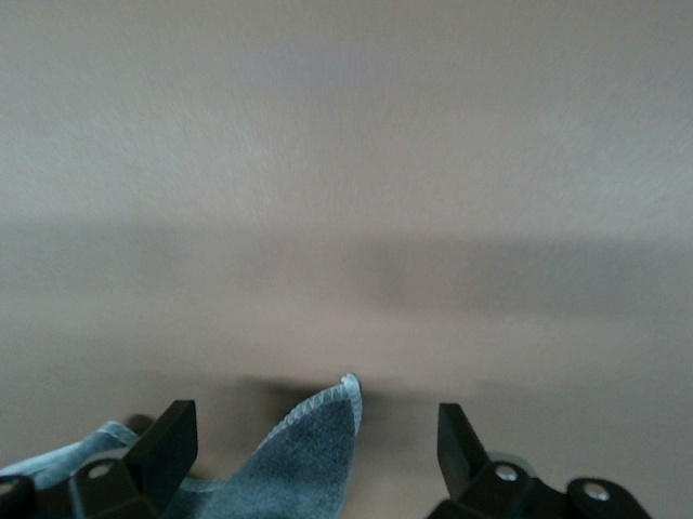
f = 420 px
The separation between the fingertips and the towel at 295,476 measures 2.8 centimetres.
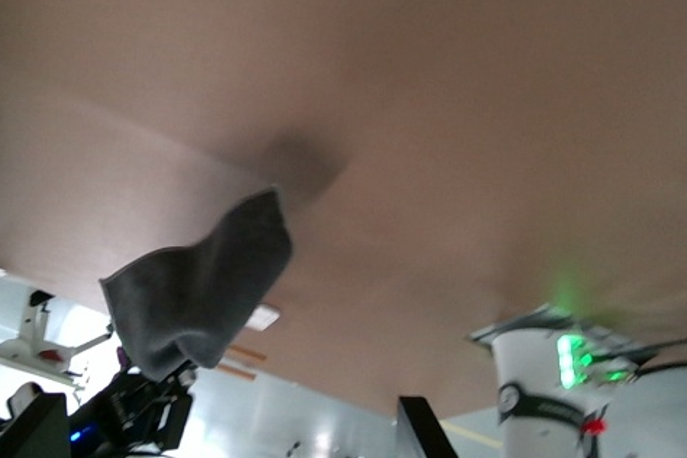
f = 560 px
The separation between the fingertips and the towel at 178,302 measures 44.7 centimetres.
